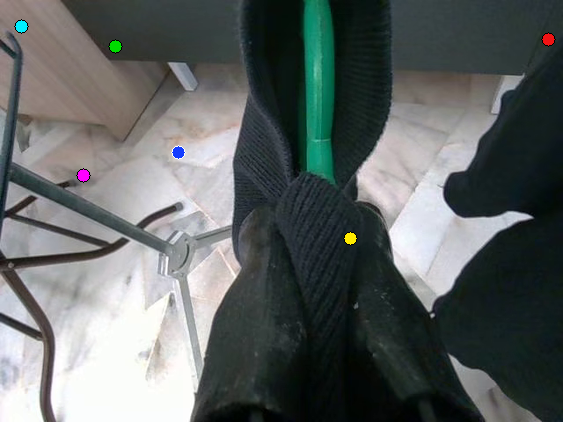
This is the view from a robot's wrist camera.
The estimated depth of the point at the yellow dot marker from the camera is 65 mm.
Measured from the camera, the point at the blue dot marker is 1141 mm away.
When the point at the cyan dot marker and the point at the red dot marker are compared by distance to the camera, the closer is the point at the red dot marker.
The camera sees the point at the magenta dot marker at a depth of 1208 mm.
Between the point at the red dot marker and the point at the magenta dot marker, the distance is 1305 mm.
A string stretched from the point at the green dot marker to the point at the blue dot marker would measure 347 mm.
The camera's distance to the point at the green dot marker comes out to 1015 mm.
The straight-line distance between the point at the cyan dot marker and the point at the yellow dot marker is 1153 mm.
